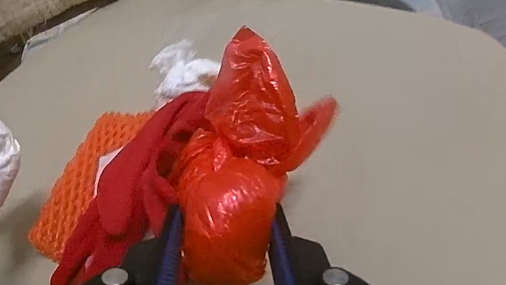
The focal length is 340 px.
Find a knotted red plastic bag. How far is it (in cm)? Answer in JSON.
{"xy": [228, 175], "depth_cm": 11.5}
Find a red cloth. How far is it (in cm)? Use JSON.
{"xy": [133, 200], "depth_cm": 15.5}
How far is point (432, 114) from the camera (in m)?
0.218
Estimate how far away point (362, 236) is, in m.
0.169
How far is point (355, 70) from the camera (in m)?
0.265
